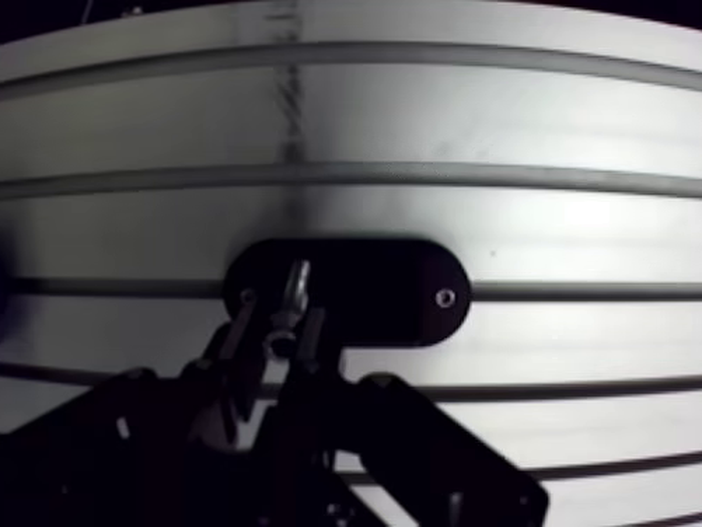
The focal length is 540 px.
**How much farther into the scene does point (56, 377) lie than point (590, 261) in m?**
0.042 m

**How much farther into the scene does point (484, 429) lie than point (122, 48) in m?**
0.036 m

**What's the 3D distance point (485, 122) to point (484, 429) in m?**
0.143 m

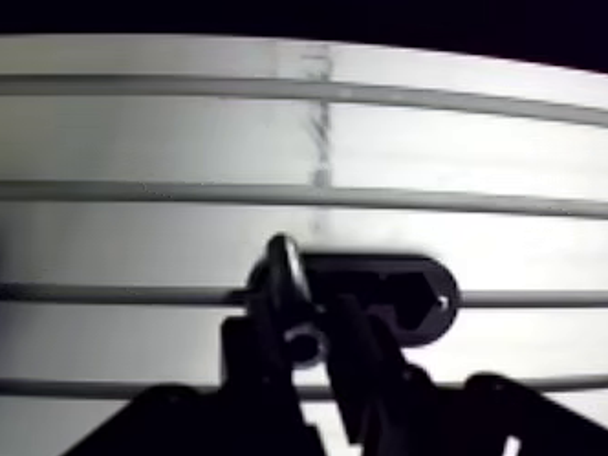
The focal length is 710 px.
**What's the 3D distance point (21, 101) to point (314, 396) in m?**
0.206 m

